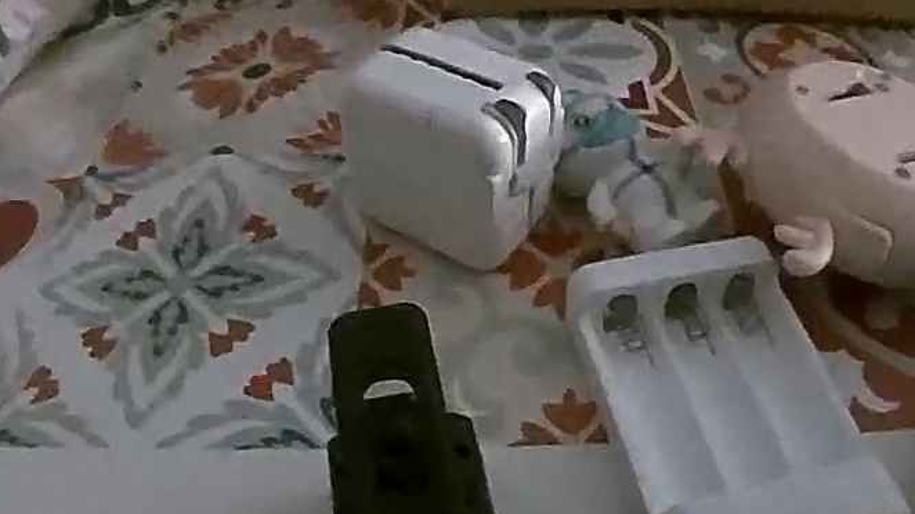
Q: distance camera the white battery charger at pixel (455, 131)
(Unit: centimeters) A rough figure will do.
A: 17
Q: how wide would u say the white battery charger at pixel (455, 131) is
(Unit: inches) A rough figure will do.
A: 2
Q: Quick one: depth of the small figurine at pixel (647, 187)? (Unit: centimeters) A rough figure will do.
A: 19
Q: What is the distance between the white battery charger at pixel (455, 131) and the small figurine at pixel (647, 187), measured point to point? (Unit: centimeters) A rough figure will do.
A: 5
